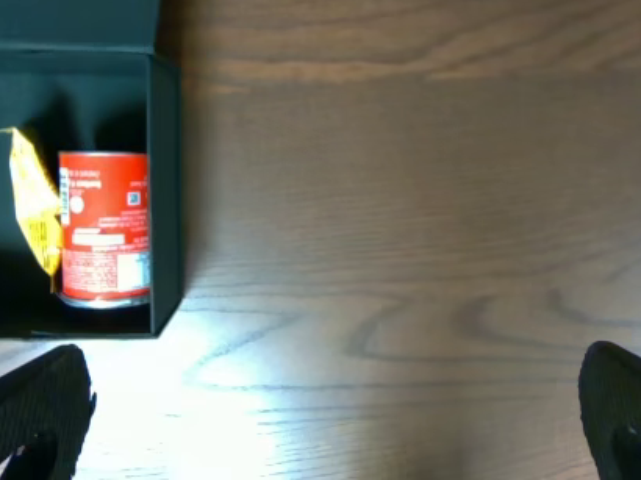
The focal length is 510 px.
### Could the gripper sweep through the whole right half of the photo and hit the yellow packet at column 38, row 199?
no

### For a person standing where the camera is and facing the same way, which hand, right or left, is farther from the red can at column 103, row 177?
right

